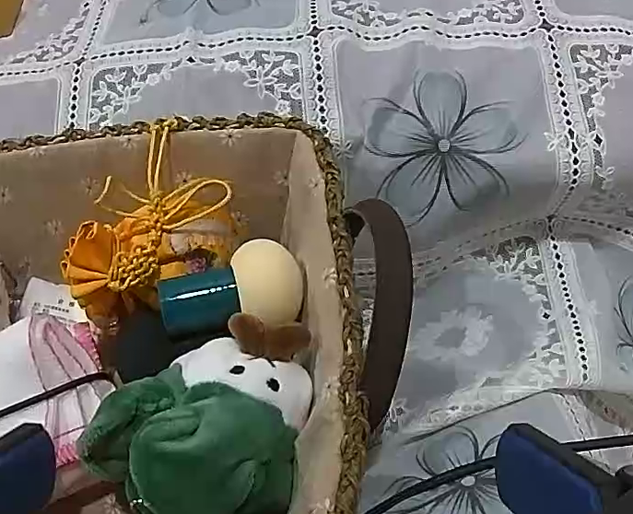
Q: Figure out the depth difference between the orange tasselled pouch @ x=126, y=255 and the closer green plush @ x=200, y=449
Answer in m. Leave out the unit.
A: 0.050
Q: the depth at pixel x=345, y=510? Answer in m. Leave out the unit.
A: 0.211
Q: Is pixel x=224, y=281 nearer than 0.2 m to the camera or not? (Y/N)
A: N
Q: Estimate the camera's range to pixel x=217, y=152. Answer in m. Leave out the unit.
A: 0.310
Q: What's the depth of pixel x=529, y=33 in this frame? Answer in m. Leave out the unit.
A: 0.337
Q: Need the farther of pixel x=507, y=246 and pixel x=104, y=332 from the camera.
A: pixel x=507, y=246
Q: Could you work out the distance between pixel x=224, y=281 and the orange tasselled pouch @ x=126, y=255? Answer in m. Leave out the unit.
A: 0.043
